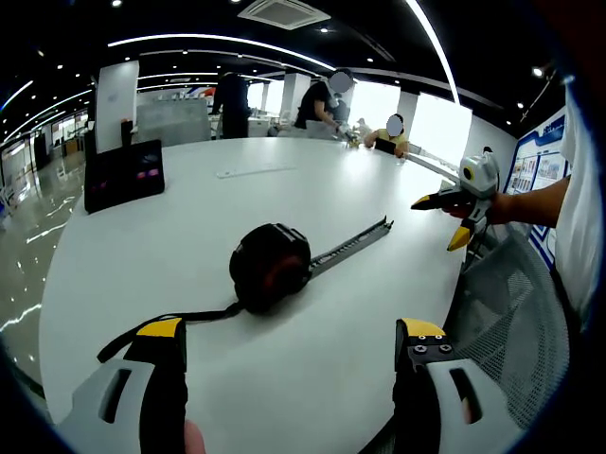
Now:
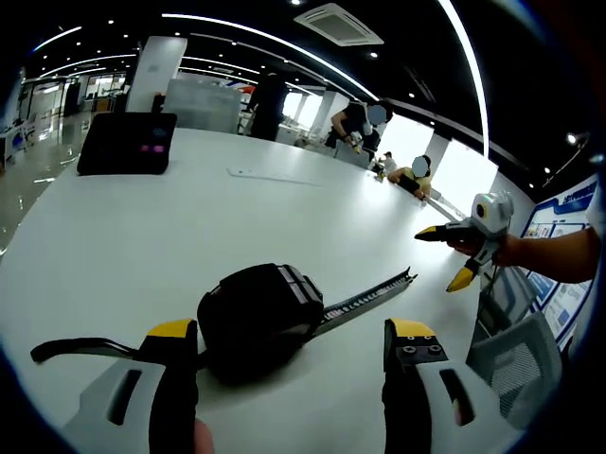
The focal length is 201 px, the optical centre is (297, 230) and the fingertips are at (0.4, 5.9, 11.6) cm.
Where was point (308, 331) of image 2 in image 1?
[303, 265]
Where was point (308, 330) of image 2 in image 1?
[302, 264]
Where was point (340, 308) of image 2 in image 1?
[330, 255]
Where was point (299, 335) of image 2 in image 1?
[297, 266]
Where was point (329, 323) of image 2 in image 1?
[321, 265]
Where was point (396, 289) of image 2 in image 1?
[375, 235]
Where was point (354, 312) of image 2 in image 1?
[341, 256]
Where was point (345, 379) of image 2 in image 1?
[342, 306]
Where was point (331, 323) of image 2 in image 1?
[324, 266]
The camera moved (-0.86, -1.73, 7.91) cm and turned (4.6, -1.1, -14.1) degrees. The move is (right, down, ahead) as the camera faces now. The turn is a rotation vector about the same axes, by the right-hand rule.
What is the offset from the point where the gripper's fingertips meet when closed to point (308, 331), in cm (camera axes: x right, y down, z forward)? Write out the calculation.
Same point in image 1: (303, 265)
Lens distortion: too large to triangulate
Depth by eye: about 12.8 cm
Right of the camera: about 0.7 cm
Down from the camera: about 7.1 cm
From the fingertips = (right, down, depth) - fingertips = (0.7, 7.1, 12.8) - (0.4, 5.9, 11.6) = (0.3, 1.2, 1.2) cm
Between the fingers? maybe
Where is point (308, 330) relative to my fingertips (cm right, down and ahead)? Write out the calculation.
Same point in image 1: (302, 264)
Lens distortion: too large to triangulate
Depth by eye: about 12.7 cm
Right of the camera: about 0.7 cm
Down from the camera: about 6.9 cm
From the fingertips = (right, down, depth) - fingertips = (0.7, 6.9, 12.7) - (0.4, 5.9, 11.6) = (0.3, 1.0, 1.1) cm
Between the fingers? maybe
